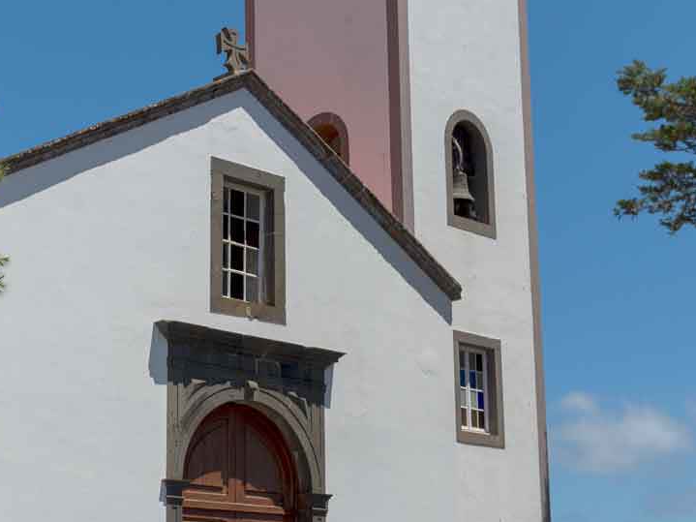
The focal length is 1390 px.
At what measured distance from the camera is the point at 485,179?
754 inches

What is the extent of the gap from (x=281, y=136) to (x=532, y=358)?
17.8 ft

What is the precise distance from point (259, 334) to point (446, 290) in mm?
3216

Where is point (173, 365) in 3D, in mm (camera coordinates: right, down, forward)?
(-1724, 1035, 13633)

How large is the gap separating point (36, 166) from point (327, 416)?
14.1 ft

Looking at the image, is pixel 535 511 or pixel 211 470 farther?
pixel 535 511

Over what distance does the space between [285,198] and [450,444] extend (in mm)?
3553

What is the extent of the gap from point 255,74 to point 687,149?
18.5 ft

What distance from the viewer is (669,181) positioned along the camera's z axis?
17.6 metres

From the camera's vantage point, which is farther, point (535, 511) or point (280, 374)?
point (535, 511)

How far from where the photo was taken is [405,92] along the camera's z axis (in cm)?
1815

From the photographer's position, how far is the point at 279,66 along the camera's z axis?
65.2 feet

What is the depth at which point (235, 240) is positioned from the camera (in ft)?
48.9

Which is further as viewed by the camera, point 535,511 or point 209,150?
point 535,511

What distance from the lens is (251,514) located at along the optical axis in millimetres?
14194

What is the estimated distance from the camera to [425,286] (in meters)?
16.7

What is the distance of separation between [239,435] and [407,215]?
4397 millimetres

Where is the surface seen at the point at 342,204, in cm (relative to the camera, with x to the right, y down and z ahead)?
(-8, -64, 1588)

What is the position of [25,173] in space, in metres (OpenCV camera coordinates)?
(-2.99, -0.81, 12.67)

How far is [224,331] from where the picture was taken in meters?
14.0

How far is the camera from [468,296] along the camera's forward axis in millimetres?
18145
